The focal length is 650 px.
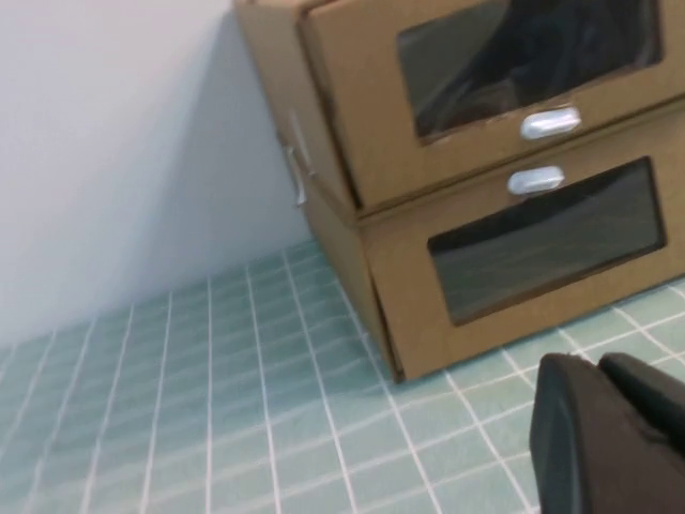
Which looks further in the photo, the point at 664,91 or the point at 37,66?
the point at 37,66

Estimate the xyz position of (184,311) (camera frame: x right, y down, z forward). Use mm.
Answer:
(-181, 54, 737)

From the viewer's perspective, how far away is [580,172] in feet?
1.529

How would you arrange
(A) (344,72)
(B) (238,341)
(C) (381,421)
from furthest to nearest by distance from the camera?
(B) (238,341)
(C) (381,421)
(A) (344,72)

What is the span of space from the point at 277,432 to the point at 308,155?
0.228 metres

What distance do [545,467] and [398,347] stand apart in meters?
0.371

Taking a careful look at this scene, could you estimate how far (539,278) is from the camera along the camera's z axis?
0.493 meters

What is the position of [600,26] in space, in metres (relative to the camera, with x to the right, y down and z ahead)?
(0.164, -0.152, 0.419)

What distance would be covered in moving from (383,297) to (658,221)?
0.719ft

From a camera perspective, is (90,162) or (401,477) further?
(90,162)

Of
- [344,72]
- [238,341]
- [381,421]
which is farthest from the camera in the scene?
[238,341]

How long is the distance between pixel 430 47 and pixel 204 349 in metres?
0.376

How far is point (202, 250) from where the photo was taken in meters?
0.806

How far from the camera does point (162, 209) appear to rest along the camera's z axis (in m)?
0.777

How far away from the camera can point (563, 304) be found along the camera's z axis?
0.498 metres

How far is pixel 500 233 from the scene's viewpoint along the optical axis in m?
0.472

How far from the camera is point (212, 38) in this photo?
0.715 meters

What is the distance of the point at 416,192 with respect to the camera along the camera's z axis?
44.0cm

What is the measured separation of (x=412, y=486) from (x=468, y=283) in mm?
151

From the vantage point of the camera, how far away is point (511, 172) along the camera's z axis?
1.485 ft

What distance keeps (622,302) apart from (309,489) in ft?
0.922

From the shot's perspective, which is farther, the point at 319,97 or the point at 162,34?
the point at 162,34

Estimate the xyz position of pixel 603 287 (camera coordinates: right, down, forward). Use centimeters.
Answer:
(19.7, 1.8, 50.0)
